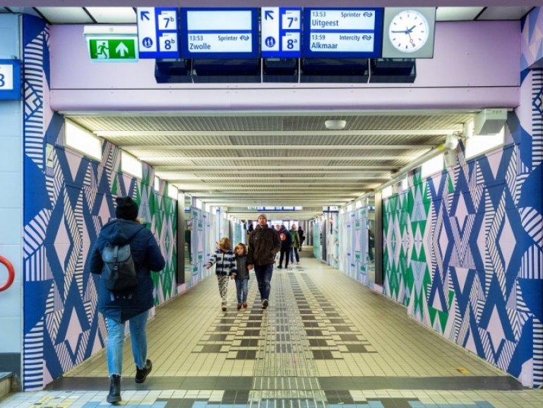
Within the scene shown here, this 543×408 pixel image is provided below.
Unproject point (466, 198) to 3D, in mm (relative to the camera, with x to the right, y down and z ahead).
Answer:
(2240, -65, 6258)

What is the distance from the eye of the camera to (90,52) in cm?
462

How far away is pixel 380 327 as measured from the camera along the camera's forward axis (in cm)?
811

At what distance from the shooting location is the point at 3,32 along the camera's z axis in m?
4.76

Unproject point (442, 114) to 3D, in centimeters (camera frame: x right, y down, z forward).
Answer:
(171, -89, 545)

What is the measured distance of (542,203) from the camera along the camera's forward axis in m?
4.82

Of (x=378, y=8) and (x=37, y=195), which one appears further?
(x=37, y=195)

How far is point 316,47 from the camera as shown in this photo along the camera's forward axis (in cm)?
403

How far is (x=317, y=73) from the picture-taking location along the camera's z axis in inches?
165

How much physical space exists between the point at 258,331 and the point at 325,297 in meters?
4.52

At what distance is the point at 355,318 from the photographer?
8960 millimetres

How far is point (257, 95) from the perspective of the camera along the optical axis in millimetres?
5080

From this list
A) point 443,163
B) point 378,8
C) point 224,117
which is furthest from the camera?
point 443,163

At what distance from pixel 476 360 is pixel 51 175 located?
15.5 ft

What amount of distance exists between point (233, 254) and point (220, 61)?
5.94 m

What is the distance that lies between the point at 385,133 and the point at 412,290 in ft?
11.4

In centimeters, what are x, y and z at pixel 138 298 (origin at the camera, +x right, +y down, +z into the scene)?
(-110, 78, 449)

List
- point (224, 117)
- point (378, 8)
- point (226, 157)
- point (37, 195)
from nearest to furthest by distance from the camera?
point (378, 8) → point (37, 195) → point (224, 117) → point (226, 157)

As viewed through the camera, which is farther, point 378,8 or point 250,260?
point 250,260

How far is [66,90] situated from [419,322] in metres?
6.15

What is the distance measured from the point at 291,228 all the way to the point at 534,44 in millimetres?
20550

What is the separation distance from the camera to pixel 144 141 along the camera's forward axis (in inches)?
282
